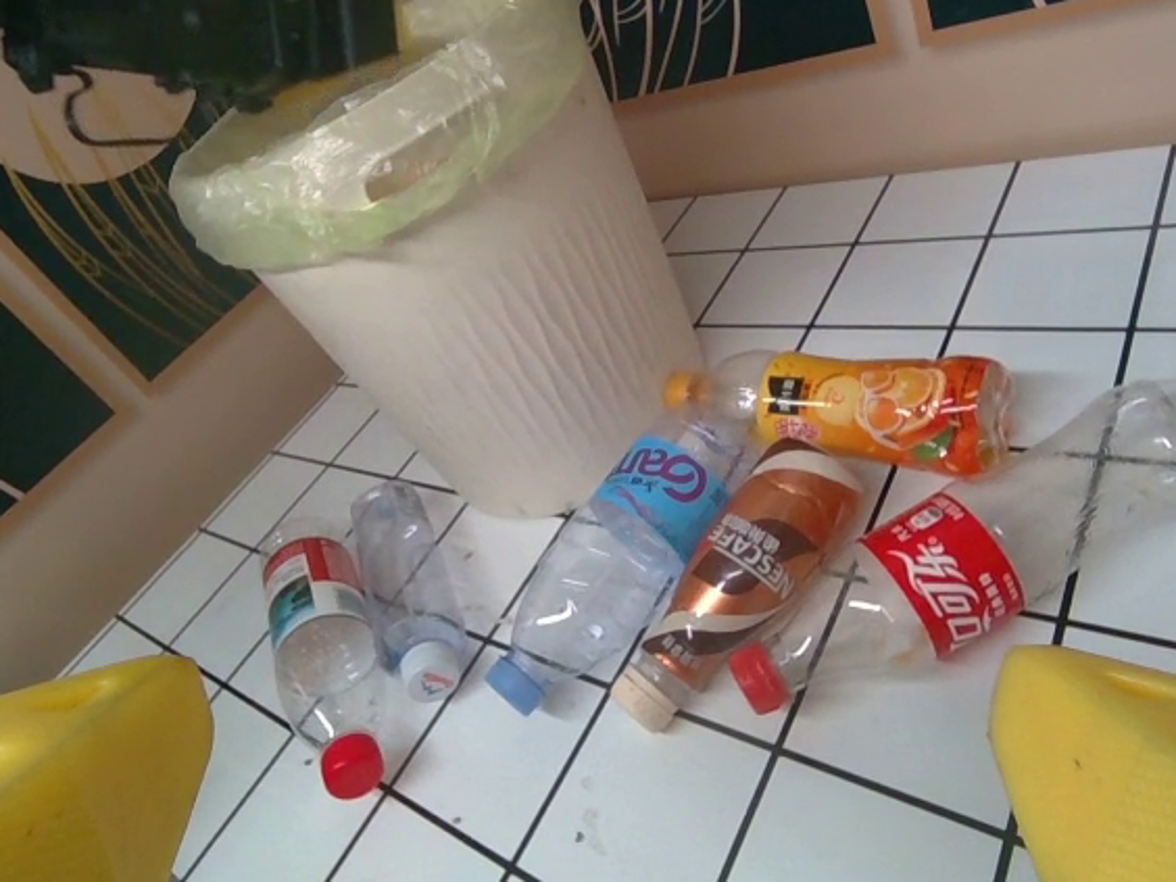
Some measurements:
Teleop here, how wide is the red cap at x=351, y=762 so I can set the jaws? Reply in plain English.
=> It measures about 31 mm.
What's the depth of the red cap at x=351, y=762 in this frame? Reply in plain English.
=> It's 432 mm away.
Work out how far the bin at x=443, y=215 is from the camera's viewpoint. Reply in plain English.
=> 417 mm from the camera.
how far between the blue label at x=659, y=484 and the bin at x=443, y=215
Reply in plain English.
=> 183 mm or so.
